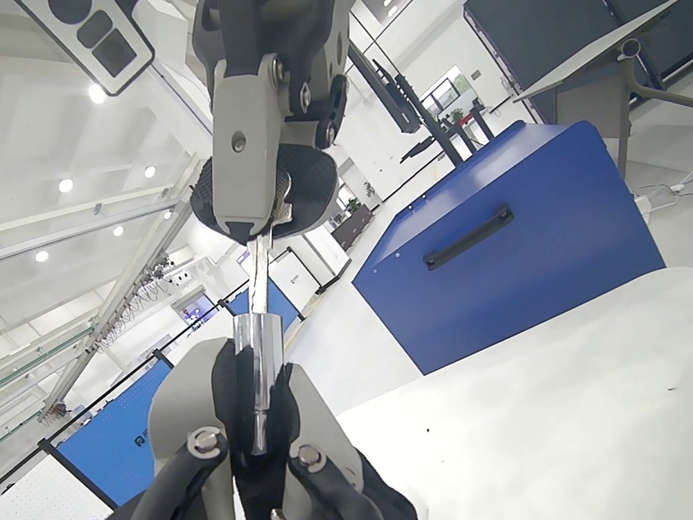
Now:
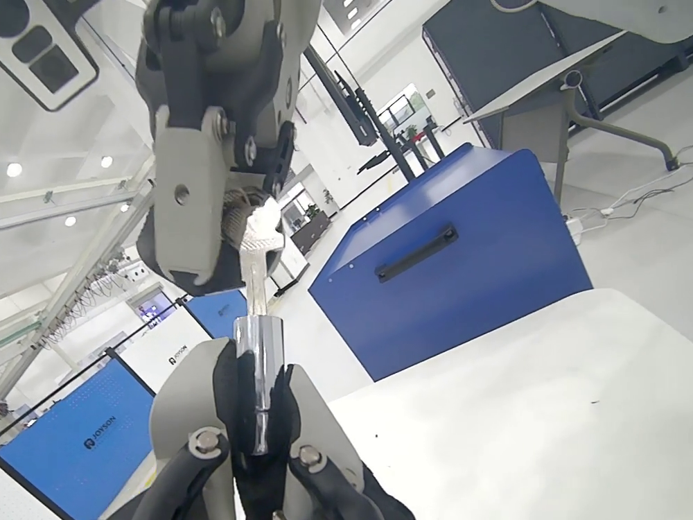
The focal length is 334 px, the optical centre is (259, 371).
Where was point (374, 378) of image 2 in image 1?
[424, 372]
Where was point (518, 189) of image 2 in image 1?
[578, 163]
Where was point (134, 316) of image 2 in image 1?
[179, 319]
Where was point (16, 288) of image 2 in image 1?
[71, 296]
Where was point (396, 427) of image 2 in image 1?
[449, 421]
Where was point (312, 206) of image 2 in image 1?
[352, 201]
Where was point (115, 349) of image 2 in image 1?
[161, 351]
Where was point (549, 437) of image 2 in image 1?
[622, 428]
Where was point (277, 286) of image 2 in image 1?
[318, 283]
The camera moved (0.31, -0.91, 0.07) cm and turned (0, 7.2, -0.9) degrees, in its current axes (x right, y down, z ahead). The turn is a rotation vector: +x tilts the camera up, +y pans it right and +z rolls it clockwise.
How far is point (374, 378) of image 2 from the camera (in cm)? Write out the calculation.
Match in image 1: (424, 372)
Lens distortion: small
Without the rotation = (424, 372) rotated by (0, -7.2, 0.9) degrees = (375, 374)
Parallax in y = 374 − 378 = -4 px, too small to triangulate
Estimated depth ≈ 73.4 cm
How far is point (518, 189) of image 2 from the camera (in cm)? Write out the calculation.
Match in image 1: (578, 163)
Lens distortion: too large to triangulate
Estimated depth ≈ 47.2 cm
